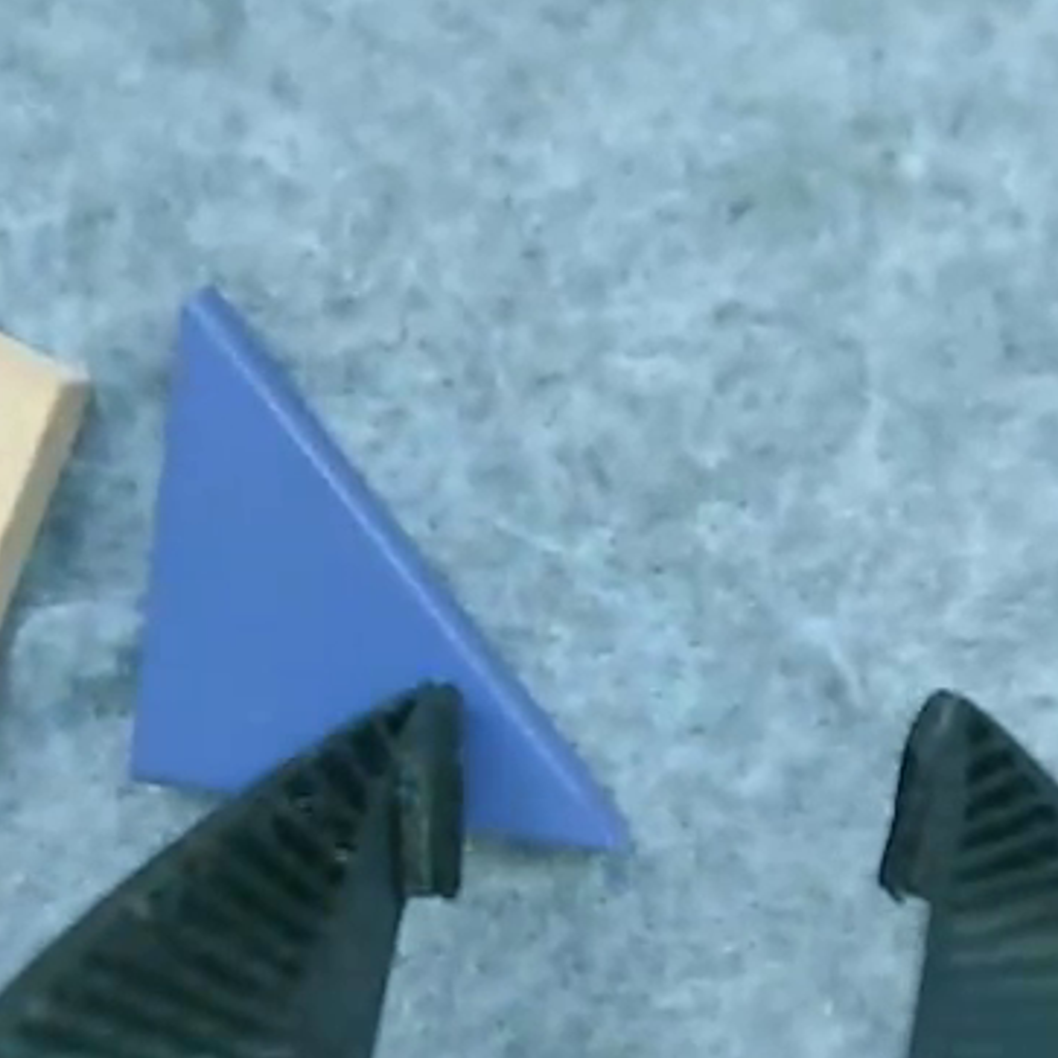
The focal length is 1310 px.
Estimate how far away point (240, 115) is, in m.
0.126
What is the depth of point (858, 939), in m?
0.134
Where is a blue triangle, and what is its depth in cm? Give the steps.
Location: (266, 566)
Edge pixels: (138, 779), (423, 561)
Size in pixels = √((423 - 138)² + (779 - 561)²) = 359 px
Actual size ≈ 3.6 cm
Depth = focal length × actual size / size in pixels = 1310 × 3.6 / 359 = 13.1 cm
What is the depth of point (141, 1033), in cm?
8.2
